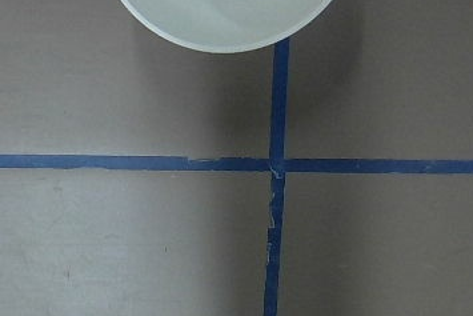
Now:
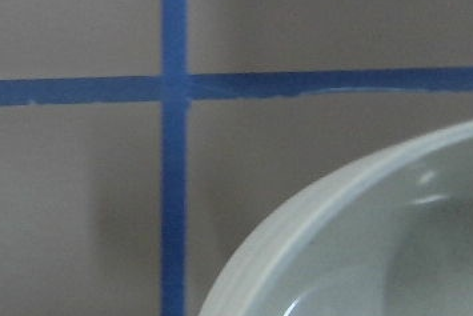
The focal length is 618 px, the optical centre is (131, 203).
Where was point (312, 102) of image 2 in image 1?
out of view
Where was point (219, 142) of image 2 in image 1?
out of view
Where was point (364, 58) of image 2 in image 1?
out of view
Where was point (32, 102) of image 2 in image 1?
out of view
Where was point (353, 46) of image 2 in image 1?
out of view
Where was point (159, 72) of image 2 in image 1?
out of view
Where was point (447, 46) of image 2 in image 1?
out of view
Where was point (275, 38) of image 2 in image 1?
out of view
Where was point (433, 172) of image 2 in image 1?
out of view
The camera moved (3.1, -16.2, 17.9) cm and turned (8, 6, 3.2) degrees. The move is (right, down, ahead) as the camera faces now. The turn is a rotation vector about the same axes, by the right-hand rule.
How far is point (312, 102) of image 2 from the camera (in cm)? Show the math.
In image 1: out of view, so can't triangulate
Depth by eye ≈ 24.7 cm
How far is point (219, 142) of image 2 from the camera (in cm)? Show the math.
In image 1: out of view, so can't triangulate
Depth by eye ≈ 24.5 cm
